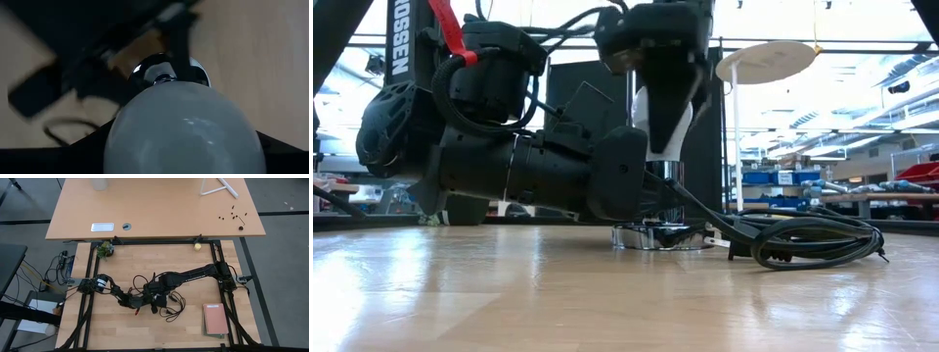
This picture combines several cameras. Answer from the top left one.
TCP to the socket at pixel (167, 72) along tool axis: 6 cm
